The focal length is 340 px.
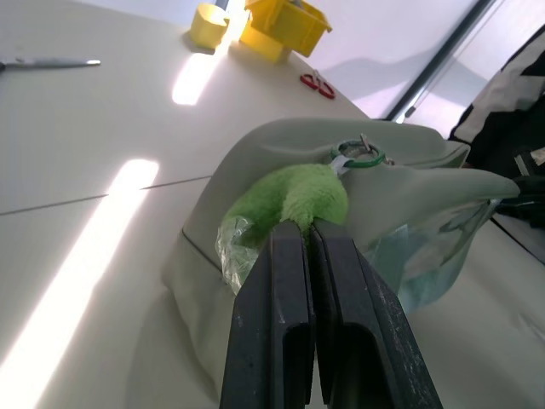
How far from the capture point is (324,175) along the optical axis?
11.7 centimetres

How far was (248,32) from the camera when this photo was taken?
72.2 cm

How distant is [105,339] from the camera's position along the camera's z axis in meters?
0.195

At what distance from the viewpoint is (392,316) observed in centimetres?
6.4

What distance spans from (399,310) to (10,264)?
22.9 centimetres

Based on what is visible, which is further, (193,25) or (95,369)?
(193,25)

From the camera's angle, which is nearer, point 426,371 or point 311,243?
point 426,371

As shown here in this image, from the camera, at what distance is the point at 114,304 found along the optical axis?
0.698 ft

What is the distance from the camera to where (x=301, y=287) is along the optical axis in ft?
0.221

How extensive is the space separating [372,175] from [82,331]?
18.2 centimetres

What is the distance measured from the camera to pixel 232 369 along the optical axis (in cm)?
5.7

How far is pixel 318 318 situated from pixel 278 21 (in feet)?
2.403

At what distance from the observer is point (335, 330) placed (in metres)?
0.063

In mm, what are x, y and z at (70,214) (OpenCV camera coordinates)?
(-150, 6, 246)

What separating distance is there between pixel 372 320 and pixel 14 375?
0.189m

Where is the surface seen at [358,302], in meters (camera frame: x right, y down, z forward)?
(0.017, 0.019, 0.065)

